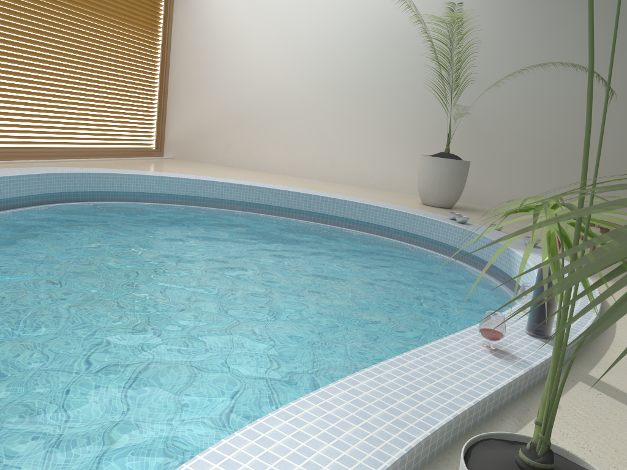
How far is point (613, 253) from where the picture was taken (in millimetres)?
505

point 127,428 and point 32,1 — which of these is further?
point 32,1

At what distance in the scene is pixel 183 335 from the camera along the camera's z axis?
2703 mm

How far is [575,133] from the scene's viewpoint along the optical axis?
294 inches

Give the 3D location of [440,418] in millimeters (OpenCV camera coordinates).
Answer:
(356, 515, 1521)

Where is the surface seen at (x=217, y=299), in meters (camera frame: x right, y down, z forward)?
(-0.58, 0.39, 3.30)

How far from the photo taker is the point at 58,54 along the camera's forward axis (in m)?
7.25

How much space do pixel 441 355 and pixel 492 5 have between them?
696cm

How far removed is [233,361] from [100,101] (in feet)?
22.4

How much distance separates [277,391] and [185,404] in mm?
384

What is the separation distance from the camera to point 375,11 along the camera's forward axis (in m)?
8.05

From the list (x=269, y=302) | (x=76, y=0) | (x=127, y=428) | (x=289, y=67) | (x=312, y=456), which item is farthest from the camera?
(x=289, y=67)

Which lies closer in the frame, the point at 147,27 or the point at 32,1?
the point at 32,1

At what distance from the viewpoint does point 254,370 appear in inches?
95.4

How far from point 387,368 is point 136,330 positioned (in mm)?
1435

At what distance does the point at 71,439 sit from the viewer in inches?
69.9

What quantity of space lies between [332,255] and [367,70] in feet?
14.3

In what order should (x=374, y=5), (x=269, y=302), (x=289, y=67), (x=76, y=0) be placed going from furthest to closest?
1. (x=289, y=67)
2. (x=374, y=5)
3. (x=76, y=0)
4. (x=269, y=302)

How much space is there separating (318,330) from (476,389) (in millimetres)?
1361

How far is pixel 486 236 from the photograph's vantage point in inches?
188

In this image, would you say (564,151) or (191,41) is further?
(191,41)

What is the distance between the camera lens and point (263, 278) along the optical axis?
3.86m

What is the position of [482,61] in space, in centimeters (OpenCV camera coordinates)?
(239, -246, 769)
